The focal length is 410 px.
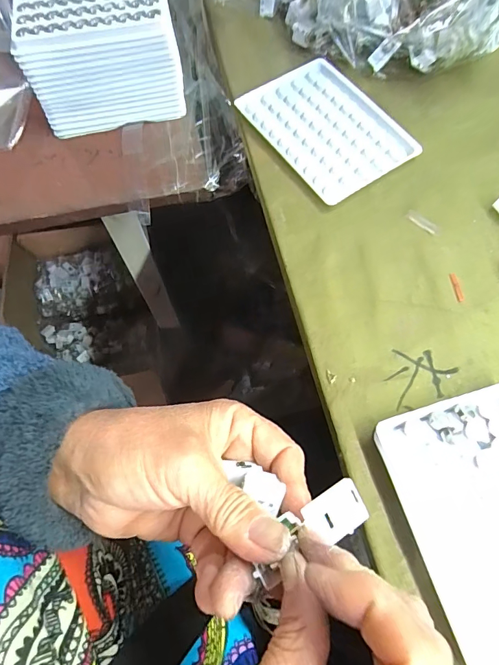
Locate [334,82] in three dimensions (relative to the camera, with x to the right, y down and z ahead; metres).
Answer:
(0.073, -0.215, 0.349)

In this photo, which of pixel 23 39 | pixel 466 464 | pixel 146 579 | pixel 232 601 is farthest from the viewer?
pixel 23 39

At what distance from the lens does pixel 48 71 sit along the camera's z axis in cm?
34.2

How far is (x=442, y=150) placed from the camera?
1.052 feet

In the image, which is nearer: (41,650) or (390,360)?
(41,650)

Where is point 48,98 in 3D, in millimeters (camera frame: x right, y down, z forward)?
(-179, -208, 361)

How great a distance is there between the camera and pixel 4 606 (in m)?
0.175

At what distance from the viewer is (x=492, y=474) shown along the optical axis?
0.224 m

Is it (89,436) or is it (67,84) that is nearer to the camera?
(89,436)

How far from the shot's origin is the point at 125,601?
257 millimetres

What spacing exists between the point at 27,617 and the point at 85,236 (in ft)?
2.625

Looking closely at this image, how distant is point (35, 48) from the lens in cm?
32.3

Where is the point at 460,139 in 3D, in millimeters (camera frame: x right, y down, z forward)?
(170, -155, 327)

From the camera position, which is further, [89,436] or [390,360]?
[390,360]

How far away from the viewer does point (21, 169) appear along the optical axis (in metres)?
0.378

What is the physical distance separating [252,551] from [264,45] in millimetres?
430

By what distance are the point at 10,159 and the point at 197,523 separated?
0.372 metres

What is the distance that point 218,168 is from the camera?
374 millimetres

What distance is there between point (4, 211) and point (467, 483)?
408 mm

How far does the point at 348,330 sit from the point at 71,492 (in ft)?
0.605

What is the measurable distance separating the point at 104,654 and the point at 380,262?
0.288 metres

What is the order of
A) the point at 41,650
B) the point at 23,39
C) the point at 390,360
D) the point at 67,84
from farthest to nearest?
the point at 67,84 → the point at 23,39 → the point at 390,360 → the point at 41,650

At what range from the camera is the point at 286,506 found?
185mm
